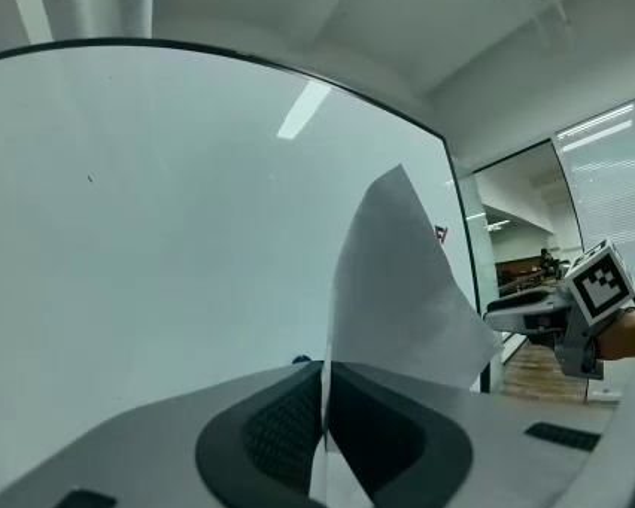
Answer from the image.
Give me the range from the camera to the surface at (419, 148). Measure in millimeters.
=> 513
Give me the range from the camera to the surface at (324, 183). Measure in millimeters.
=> 348
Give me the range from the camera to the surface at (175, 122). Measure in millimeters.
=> 250
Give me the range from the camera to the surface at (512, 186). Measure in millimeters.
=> 1970
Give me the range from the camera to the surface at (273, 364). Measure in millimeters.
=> 266
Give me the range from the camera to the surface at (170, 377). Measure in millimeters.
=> 209
